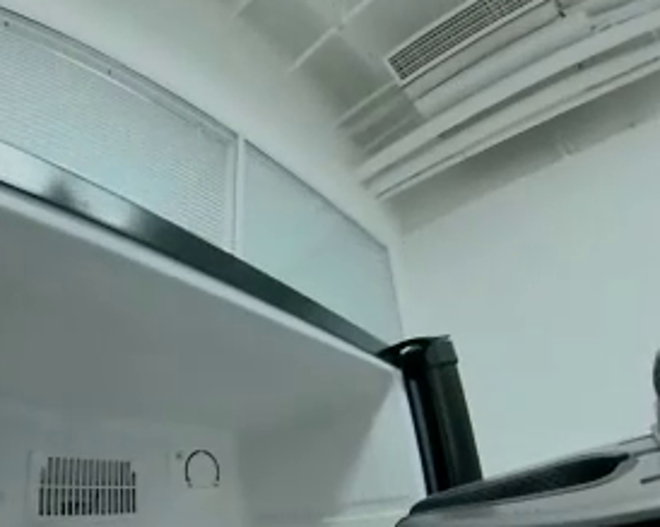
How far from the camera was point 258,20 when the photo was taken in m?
2.082

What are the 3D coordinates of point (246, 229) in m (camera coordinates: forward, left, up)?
(1.234, 0.278, 0.121)

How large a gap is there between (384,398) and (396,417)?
2.0cm

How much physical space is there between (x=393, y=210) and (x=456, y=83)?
2.992 ft

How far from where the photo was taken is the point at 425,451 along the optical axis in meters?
0.280

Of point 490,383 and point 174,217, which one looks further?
point 490,383

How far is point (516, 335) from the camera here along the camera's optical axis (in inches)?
69.83

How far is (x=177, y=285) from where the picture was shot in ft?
0.480

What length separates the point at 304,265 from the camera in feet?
4.660

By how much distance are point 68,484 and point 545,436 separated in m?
1.860

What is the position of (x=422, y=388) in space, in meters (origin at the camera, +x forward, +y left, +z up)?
(0.306, -0.084, -0.106)

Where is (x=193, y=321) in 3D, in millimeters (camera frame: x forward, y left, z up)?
(170, 67, -27)

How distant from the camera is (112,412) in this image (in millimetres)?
244

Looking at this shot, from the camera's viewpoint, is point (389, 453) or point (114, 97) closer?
point (389, 453)

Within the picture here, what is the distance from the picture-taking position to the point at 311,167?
5.955 feet

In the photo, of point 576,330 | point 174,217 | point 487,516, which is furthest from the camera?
point 576,330

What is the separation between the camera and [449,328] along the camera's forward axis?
6.619 feet

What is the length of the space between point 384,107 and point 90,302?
7.997 ft

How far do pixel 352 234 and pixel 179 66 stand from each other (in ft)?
3.576

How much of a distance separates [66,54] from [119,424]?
1.220m

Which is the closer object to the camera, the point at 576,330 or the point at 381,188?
the point at 576,330

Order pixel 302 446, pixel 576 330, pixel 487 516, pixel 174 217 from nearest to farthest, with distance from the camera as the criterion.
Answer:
pixel 487 516 → pixel 302 446 → pixel 174 217 → pixel 576 330

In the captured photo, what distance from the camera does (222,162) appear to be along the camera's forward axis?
1.294 meters
